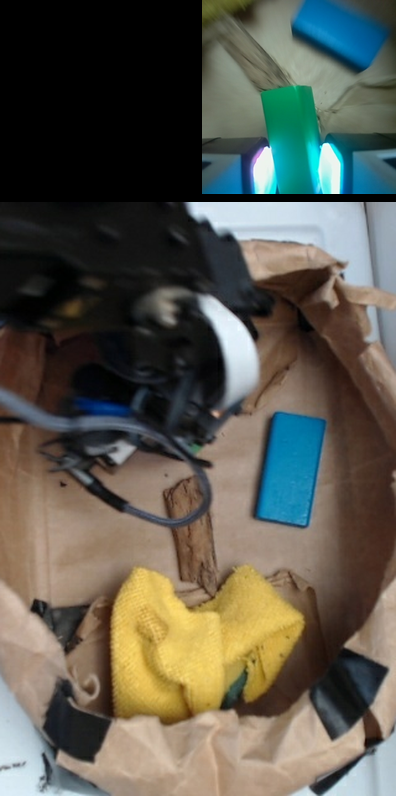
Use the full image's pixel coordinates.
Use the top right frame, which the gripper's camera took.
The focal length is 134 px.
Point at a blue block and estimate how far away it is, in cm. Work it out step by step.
Position in the image: (339, 32)
Endpoints: (299, 8), (377, 53)
Size in pixels = √((377 - 299)² + (53 - 8)²) = 90 px
True size ≈ 6.1 cm
Distance = focal length × true size / size in pixels = 134 × 6.1 / 90 = 9.1 cm
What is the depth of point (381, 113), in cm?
9.9
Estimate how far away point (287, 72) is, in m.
0.10
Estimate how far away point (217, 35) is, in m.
0.10
